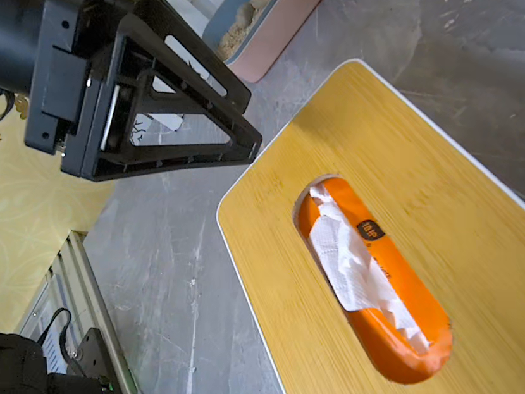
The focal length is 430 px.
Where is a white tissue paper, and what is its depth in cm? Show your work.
Pixel: (358, 279)
Opposite edges: (334, 292), (378, 263)
Size in the image = √((378 - 334)² + (292 - 263)²) = 53 px
Actual size ≈ 2.4 cm
Depth = focal length × actual size / size in the image = 430 × 2.4 / 53 = 19.5 cm
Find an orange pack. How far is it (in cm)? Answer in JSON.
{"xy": [404, 363], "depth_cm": 17.5}
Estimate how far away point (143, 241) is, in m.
0.520
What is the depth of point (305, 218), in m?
0.238
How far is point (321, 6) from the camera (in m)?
0.441
